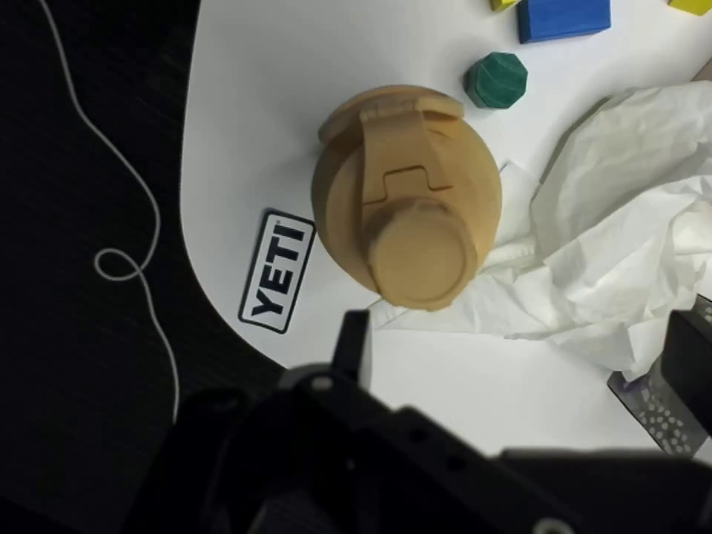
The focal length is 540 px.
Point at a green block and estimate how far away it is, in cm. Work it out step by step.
Location: (496, 80)
Opposite edges: (472, 101), (521, 62)
Span in the image = sqrt((521 - 472)^2 + (101 - 62)^2) = 63 px
Real span: about 4.6 cm
Distance from the camera = focal length * real span / span in the image = 540 * 4.6 / 63 = 39.4 cm
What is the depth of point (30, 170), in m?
1.226
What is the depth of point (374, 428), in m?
0.092
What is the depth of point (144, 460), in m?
1.456
